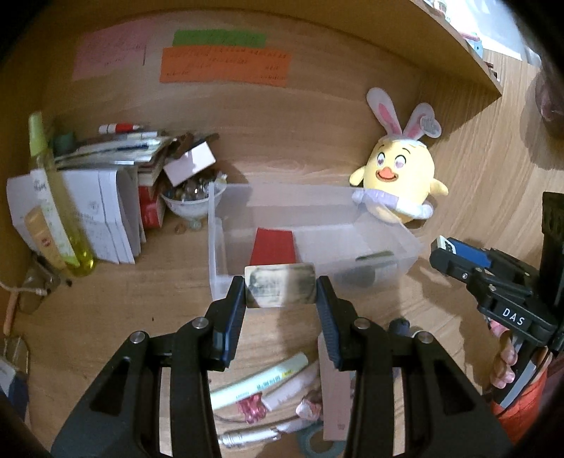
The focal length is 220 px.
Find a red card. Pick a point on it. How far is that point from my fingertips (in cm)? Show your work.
Where the fingertips would meet: at (281, 284), depth ≈ 13.1 cm
Red card: at (274, 247), depth ≈ 28.7 cm
Forward = object depth - fingertip depth = 28.7 - 13.1 = 15.6 cm
Right of the fingertips ≈ -0.9 cm
Down from the fingertips ≈ -0.9 cm
Total distance = sqrt(forward^2 + right^2 + down^2) = sqrt(15.6^2 + (-0.9)^2 + (-0.9)^2) = 15.7 cm
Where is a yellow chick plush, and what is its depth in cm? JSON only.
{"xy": [399, 173], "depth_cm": 34.3}
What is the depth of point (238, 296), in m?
0.097
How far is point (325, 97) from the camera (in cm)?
34.3
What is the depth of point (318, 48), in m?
0.276
